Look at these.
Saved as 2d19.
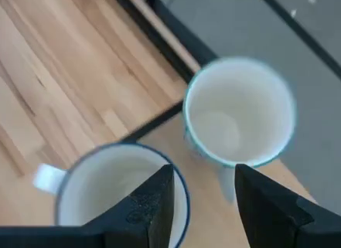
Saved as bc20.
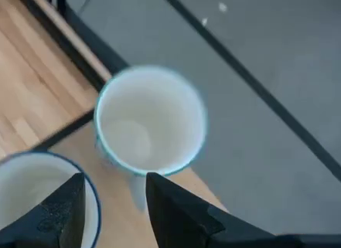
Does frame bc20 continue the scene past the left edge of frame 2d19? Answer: No
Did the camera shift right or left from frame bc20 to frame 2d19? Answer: Left
